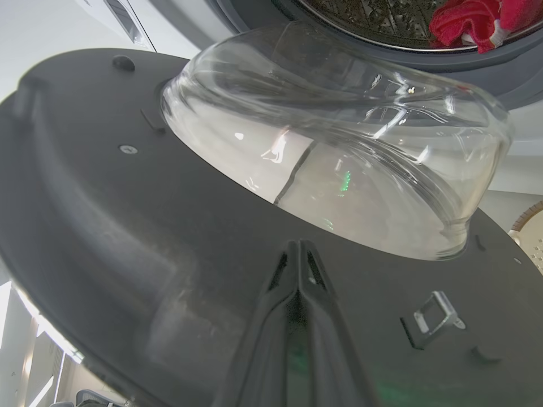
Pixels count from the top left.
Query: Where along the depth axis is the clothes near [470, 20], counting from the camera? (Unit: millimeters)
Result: Roughly 302 mm.
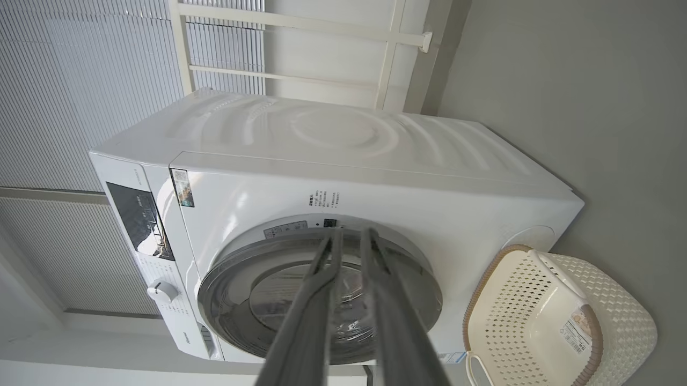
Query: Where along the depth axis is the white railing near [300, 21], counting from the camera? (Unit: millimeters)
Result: Roughly 970 mm.
